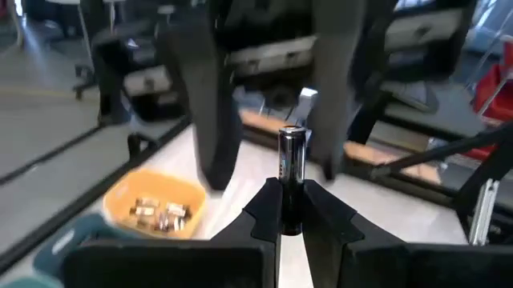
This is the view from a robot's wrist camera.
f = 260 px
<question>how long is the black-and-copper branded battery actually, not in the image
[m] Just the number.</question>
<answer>0.041</answer>
